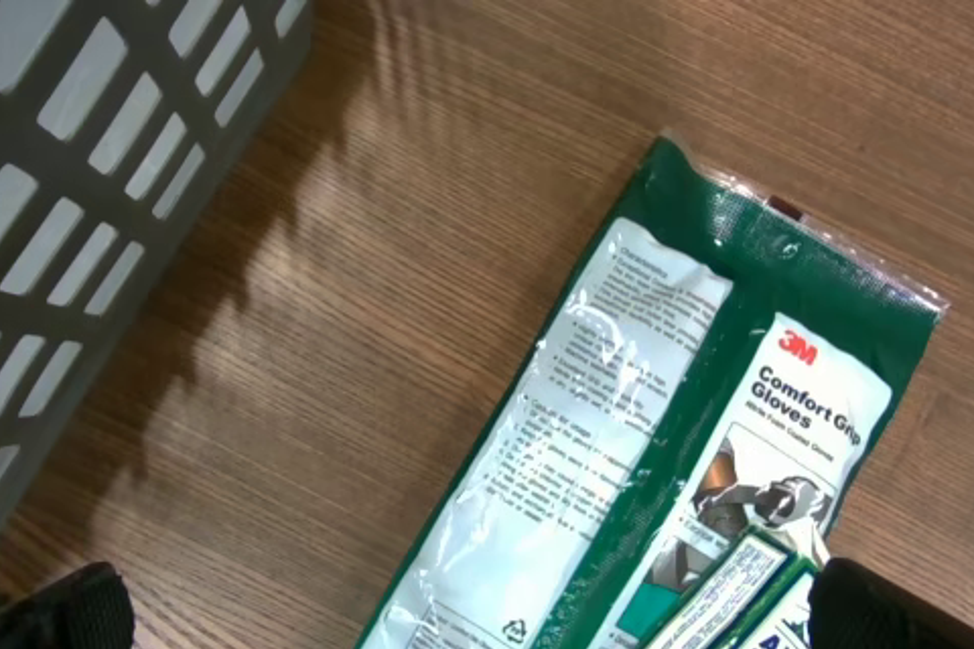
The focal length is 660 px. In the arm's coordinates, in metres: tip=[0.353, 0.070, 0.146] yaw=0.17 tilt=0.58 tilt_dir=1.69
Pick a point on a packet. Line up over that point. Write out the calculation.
Packet: at (542, 538)
Spot straight below the gripper: (460, 509)
Error right in the image ≈ 0.030 m
Error up in the image ≈ -0.009 m
Image right, in the arm's axes = (cos(yaw), sin(yaw)) = (cos(0.17), sin(0.17)) = (0.986, 0.169)
Image up, in the arm's axes = (-sin(yaw), cos(yaw)) = (-0.169, 0.986)
Move = error right × image right + error up × image up = 0.030 × (0.986, 0.169) + (-0.009) × (-0.169, 0.986) = (0.031, -0.004) m
Target = tip + move = (0.353, 0.070) + (0.031, -0.004) = (0.384, 0.066) m
Length of the move = √(0.031² + (-0.004)²) = 0.031 m
Lined up before the move (within 0.02 m)? 0.031 ≥ 0.02, so no
